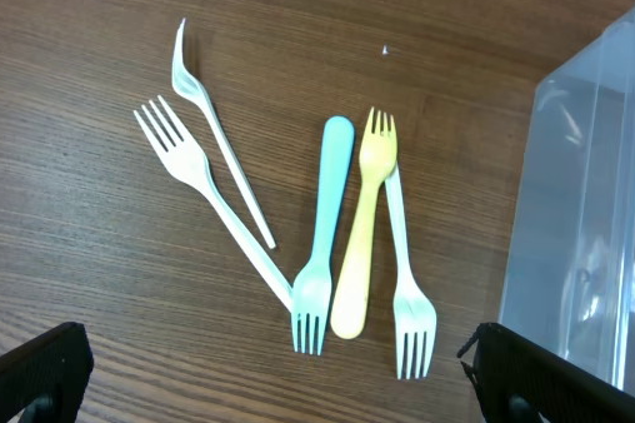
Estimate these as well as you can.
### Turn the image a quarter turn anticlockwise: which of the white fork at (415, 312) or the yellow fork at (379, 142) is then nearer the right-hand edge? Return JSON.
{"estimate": "the white fork"}

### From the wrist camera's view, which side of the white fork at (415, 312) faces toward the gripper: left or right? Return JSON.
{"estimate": "left"}

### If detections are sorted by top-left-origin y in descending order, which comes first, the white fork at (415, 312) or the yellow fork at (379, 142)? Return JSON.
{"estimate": "the white fork"}

